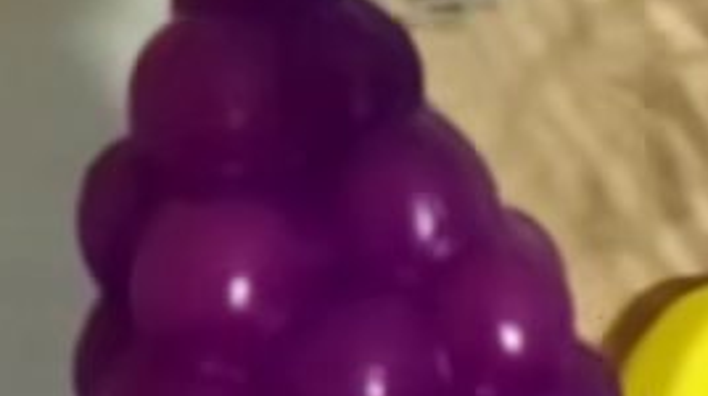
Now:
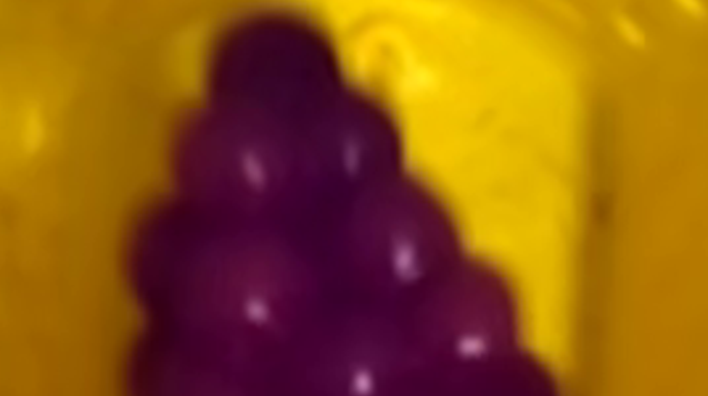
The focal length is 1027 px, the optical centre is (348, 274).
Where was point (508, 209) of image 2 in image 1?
out of view
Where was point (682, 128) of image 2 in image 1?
out of view
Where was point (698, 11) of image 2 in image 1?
out of view
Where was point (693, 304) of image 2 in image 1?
out of view
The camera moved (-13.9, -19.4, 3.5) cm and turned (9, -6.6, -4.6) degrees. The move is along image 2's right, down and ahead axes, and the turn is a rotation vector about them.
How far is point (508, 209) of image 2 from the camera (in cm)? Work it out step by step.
Match in image 1: out of view, so can't triangulate
Depth by eye ≈ 26.3 cm
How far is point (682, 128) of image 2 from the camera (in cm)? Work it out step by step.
Match in image 1: out of view, so can't triangulate
Depth by eye ≈ 23.5 cm
